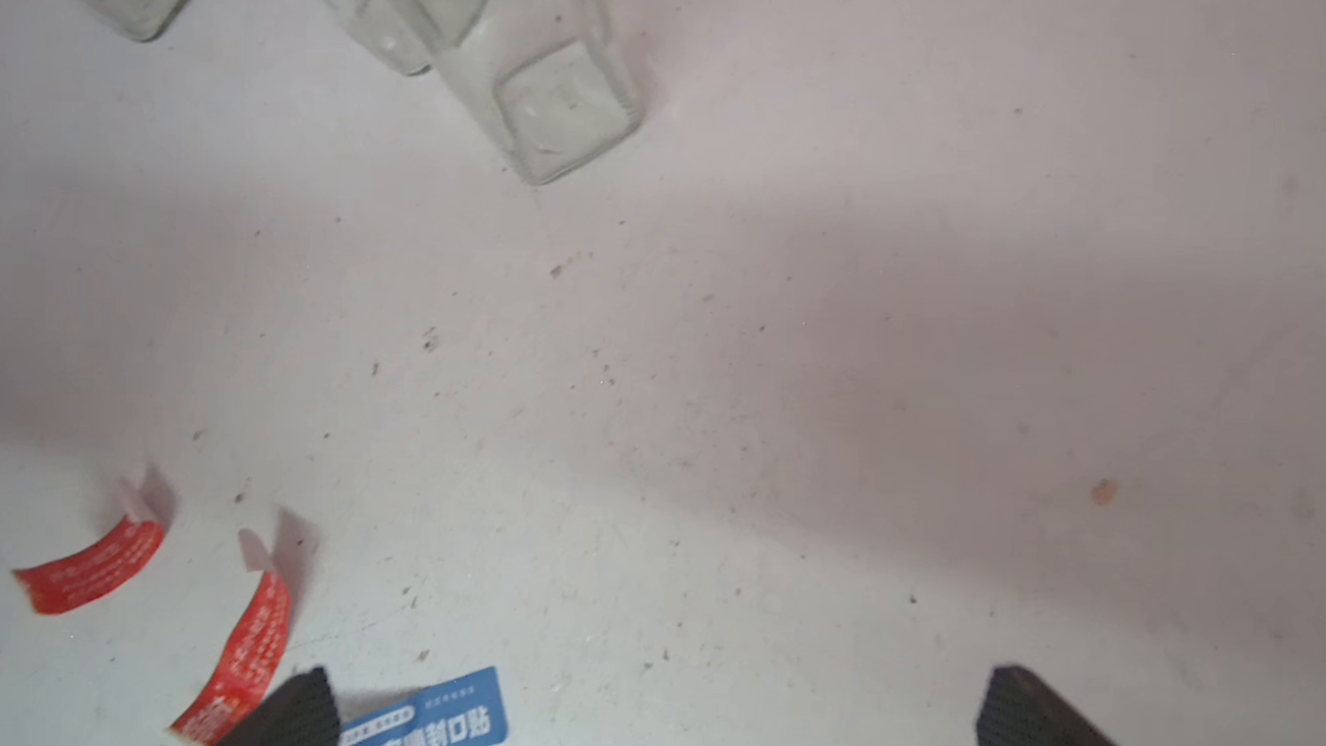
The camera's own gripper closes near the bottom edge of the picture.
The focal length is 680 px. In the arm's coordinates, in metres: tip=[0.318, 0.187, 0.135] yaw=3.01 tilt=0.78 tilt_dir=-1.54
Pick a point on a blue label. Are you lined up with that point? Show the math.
Blue label: at (448, 721)
Going straight down, the gripper lands at: (730, 622)
Error right in the image ~ -0.092 m
Error up in the image ~ -0.029 m
Image right, in the arm's axes = (cos(yaw), sin(yaw)) = (cos(3.01), sin(3.01)) = (-0.991, 0.131)
Image up, in the arm's axes = (-sin(yaw), cos(yaw)) = (-0.131, -0.991)
Move = error right * image right + error up * image up = -0.092 * (-0.991, 0.131) + (-0.029) * (-0.131, -0.991) = (0.095, 0.017) m
New position = tip + move = (0.318, 0.187) + (0.095, 0.017) = (0.413, 0.204) m
Distance to move = sqrt(0.095**2 + 0.017**2) = 0.097 m
Lined up (within 0.02 m)? 0.097 >= 0.02, so no
